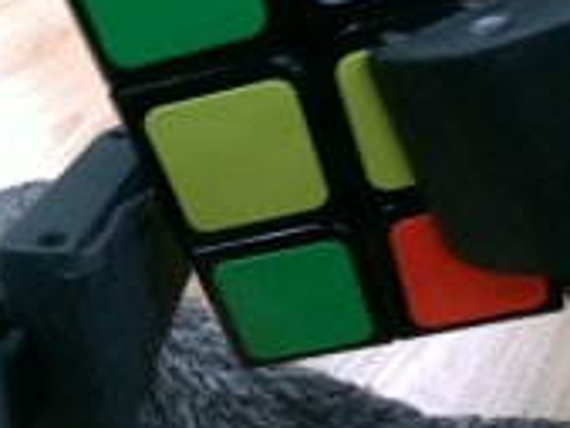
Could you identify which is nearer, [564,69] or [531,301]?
[564,69]

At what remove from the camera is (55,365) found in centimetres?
7.7

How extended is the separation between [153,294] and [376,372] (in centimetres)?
13.4

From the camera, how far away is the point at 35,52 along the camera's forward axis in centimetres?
35.1

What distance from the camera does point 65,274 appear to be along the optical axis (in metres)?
0.073

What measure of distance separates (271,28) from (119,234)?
28 millimetres

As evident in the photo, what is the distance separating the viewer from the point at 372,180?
0.248 ft

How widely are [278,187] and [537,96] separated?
29 mm

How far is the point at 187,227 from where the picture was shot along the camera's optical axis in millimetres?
82

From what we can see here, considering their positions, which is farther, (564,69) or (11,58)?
(11,58)

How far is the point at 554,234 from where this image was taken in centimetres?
6.5

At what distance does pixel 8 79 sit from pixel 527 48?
316 millimetres

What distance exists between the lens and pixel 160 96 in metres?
0.074

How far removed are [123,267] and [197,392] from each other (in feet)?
0.239

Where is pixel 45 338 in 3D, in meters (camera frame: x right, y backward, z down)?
(-0.023, -0.076, 0.012)

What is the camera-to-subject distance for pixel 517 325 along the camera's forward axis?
0.707ft

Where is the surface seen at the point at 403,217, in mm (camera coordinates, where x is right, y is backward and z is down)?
(13, -77, 0)

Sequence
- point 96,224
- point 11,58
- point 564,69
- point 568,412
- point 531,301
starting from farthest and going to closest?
point 11,58 > point 568,412 > point 531,301 > point 96,224 > point 564,69

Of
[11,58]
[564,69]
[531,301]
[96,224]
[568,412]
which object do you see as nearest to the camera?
[564,69]

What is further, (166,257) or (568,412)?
(568,412)

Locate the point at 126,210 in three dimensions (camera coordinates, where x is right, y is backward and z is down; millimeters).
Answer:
(-17, -82, -1)

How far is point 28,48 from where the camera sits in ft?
1.158
